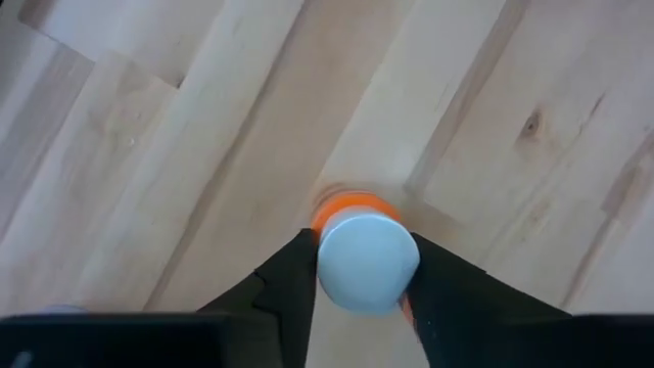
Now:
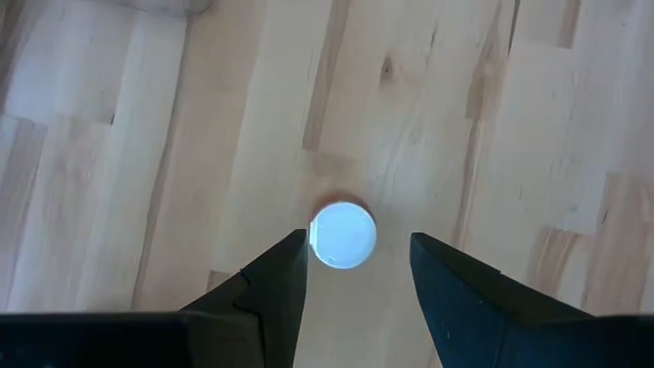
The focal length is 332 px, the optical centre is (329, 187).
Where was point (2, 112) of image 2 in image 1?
[38, 29]
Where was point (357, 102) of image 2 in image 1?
[484, 154]
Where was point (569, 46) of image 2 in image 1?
out of view
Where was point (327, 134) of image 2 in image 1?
[438, 181]
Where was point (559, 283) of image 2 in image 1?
out of view
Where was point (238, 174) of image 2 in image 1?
[317, 197]
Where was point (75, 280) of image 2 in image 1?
[78, 267]
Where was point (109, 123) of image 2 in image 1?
[175, 85]
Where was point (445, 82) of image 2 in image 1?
[591, 161]
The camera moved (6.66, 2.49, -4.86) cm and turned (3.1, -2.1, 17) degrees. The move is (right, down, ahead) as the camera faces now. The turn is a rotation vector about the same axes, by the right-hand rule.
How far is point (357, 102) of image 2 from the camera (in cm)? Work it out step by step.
Match in image 1: (484, 154)
Lens distortion: small
With the camera's turn undone = (484, 154) rotated by (-3.1, 2.1, -17) degrees = (484, 125)
Parallax in x = 484 - 357 = 127 px
Pixels from centre = 484 - 329 = 155 px
Depth = (focal length · move right - pixels from centre · move ahead) / parallax = (332 · 6.66 - 155 · (-4.86)) / 127 = (2211.12 - (-753.3)) / 127 = 2964.42 / 127 = 23.3 cm
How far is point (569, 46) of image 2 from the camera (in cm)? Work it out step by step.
Match in image 1: out of view, so can't triangulate
Depth by eye ≈ 23.5 cm
